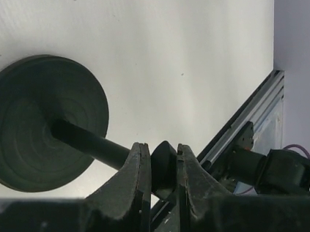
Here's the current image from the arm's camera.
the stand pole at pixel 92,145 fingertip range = 3 inches
